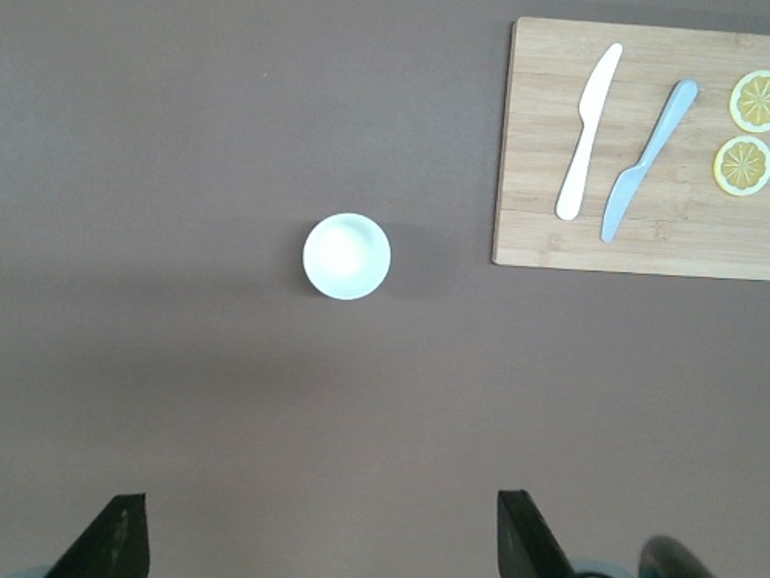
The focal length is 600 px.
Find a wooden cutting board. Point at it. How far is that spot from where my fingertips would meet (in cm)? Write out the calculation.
Where the fingertips would meet: at (322, 501), depth ≈ 16.4 cm
Wooden cutting board: at (684, 228), depth ≈ 60.2 cm
Forward = object depth - fingertip depth = 60.2 - 16.4 = 43.8 cm
Right of the fingertips ≈ 34.0 cm
Down from the fingertips ≈ -11.8 cm
Straight-line distance = √(forward² + right² + down²) = √(43.8² + 34.0² + (-11.8)²) = 56.7 cm
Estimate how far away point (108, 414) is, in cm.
62.2
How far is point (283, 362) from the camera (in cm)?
61.9
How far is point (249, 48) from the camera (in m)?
0.576
